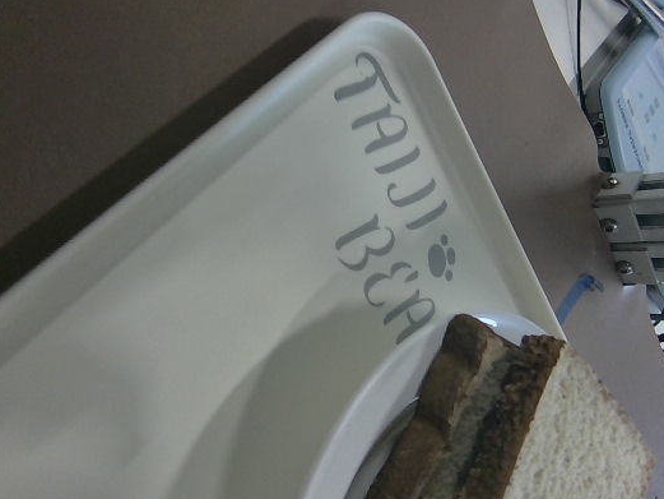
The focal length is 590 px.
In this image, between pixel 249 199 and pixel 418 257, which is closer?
pixel 249 199

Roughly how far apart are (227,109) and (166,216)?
0.043m

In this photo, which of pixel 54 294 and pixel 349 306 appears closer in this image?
pixel 54 294

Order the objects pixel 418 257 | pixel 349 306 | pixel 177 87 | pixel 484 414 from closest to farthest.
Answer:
pixel 177 87, pixel 484 414, pixel 349 306, pixel 418 257

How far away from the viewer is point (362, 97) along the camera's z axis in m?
0.236

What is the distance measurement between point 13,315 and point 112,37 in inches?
3.25

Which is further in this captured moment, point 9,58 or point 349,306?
point 349,306

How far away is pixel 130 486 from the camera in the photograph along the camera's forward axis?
0.172 m

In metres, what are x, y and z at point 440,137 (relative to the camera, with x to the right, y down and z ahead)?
(0.049, -0.050, 0.265)

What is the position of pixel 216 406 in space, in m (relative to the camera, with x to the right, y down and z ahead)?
(-0.037, 0.050, 0.191)

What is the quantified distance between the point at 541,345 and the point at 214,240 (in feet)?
0.395

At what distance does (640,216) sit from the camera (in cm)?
35.3

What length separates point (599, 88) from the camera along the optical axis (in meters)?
0.578

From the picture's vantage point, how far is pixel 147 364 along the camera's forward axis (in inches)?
6.93

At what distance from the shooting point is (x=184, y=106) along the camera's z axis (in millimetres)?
185

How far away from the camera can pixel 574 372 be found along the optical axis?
215 mm

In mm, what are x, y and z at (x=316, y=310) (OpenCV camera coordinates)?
(-6, 22, 219)

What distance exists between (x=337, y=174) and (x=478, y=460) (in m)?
0.113

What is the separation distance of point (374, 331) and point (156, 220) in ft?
0.331

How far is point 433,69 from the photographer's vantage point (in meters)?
0.249

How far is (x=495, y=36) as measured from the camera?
300 millimetres

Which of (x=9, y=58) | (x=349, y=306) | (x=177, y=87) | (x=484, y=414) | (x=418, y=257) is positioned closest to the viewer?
(x=9, y=58)
